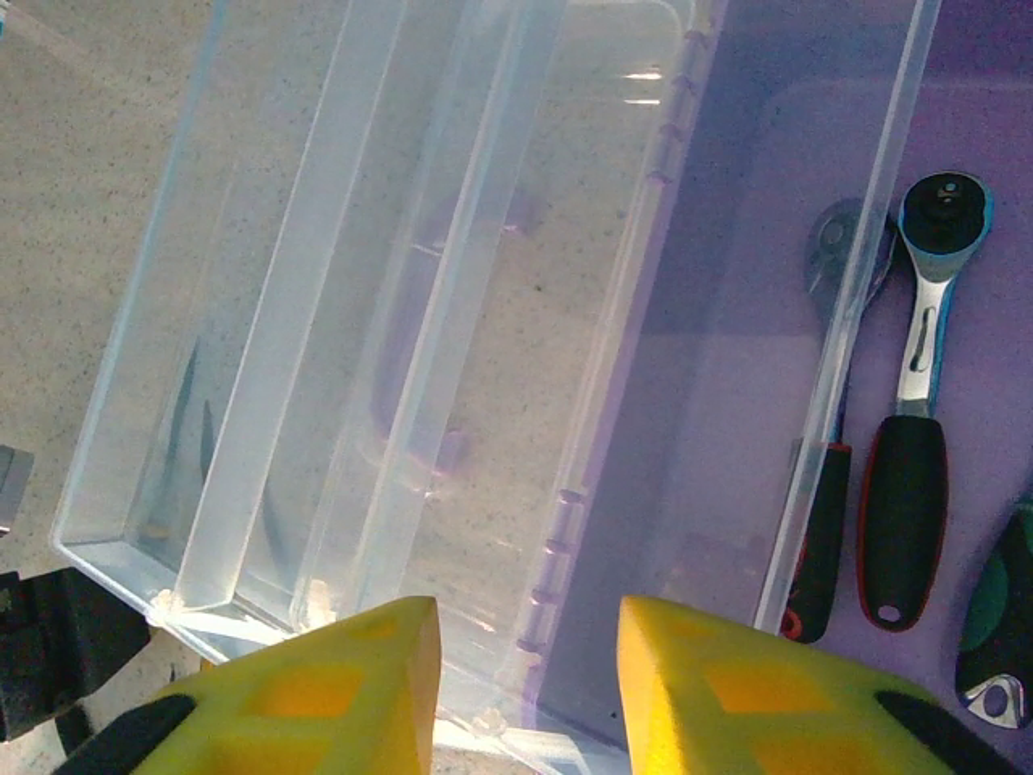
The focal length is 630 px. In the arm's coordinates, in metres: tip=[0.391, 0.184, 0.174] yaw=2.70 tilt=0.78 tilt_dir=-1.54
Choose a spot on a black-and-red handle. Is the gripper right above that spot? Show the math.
Black-and-red handle: at (912, 452)
Spot straight below the gripper: (707, 569)
Offset right in the picture ≈ 0.070 m
Offset up in the picture ≈ 0.037 m
Picture right, in the arm's axes = (cos(yaw), sin(yaw)) = (cos(2.70), sin(2.70)) = (-0.904, 0.427)
Picture up, in the arm's axes = (-sin(yaw), cos(yaw)) = (-0.427, -0.904)
Move = offset right × picture right + offset up × picture up = 0.070 × (-0.904, 0.427) + 0.037 × (-0.427, -0.904) = (-0.079, -0.004) m
New position = tip + move = (0.391, 0.184) + (-0.079, -0.004) = (0.312, 0.180) m
Distance to move = √((-0.079)² + (-0.004)²) = 0.079 m
Lined up (within 0.02 m)? 0.079 ≥ 0.02, so no
